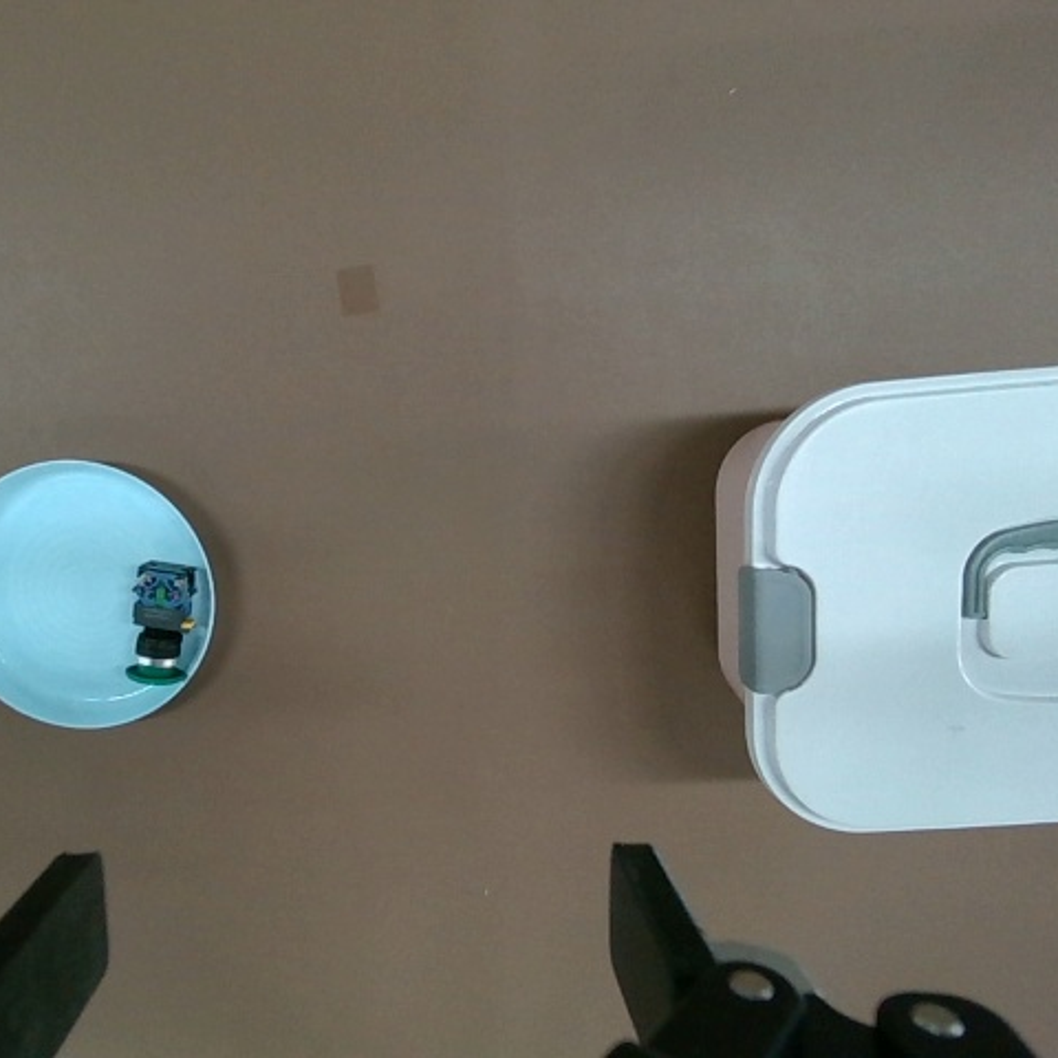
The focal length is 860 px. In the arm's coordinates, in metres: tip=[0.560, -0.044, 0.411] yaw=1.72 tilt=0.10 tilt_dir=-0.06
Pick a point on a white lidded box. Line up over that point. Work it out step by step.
White lidded box: pixel (937, 596)
Spot straight below the gripper: (413, 518)
Offset right in the picture ≈ 0.266 m
Offset up in the picture ≈ -0.020 m
Picture right, in the arm's axes = (cos(yaw), sin(yaw)) = (cos(1.72), sin(1.72)) = (-0.149, 0.989)
Picture up, in the arm's axes = (-sin(yaw), cos(yaw)) = (-0.989, -0.149)
Move = offset right × picture right + offset up × picture up = 0.266 × (-0.149, 0.989) + (-0.020) × (-0.989, -0.149) = (-0.020, 0.266) m
New position = tip + move = (0.560, -0.044) + (-0.020, 0.266) = (0.540, 0.222) m
Distance to move = √((-0.020)² + 0.266²) = 0.267 m
Lined up before moving (within 0.02 m)? 0.267 ≥ 0.02, so no
